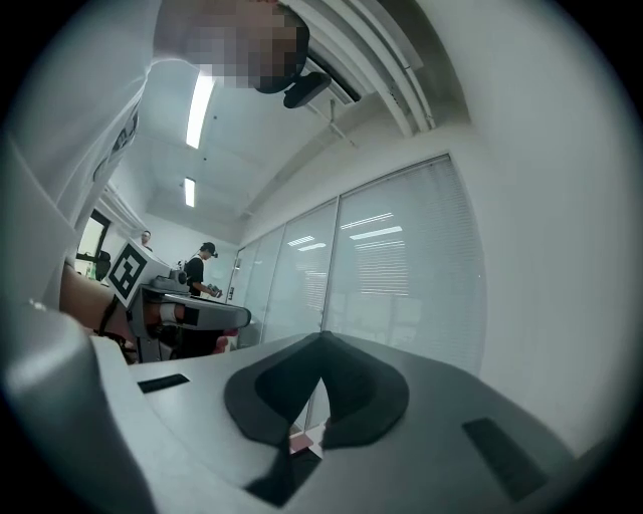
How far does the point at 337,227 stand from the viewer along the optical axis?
1476mm

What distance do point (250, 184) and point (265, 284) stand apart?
2150 mm

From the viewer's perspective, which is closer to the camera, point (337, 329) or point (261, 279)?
point (337, 329)

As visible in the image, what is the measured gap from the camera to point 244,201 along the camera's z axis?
3282mm

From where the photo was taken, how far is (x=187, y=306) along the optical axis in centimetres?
13.1

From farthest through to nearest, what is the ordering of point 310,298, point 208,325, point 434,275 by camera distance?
point 310,298 > point 434,275 > point 208,325

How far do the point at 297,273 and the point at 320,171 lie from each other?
1.49m

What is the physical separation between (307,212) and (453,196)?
5.185 ft

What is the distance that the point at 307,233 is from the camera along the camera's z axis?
1799 mm

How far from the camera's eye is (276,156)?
220.5cm

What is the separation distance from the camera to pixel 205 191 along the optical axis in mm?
2899

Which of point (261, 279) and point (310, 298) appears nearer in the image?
point (310, 298)

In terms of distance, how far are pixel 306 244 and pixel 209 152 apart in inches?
98.47

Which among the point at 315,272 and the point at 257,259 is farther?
the point at 257,259

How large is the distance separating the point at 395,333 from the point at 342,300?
47.6 centimetres

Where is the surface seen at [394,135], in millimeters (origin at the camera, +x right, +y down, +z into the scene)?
(749, -1282, 1243)

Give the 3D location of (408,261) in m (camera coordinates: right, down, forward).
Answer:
(0.552, 0.026, 0.901)

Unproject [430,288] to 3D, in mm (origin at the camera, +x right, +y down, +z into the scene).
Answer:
(620, 179, 757)

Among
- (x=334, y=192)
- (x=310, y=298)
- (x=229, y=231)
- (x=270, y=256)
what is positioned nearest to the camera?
(x=310, y=298)

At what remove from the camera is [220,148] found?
1.96 m

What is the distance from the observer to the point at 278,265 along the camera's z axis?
2096 millimetres

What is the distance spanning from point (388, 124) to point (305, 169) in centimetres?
150.2

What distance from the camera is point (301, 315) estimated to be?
143.9 cm
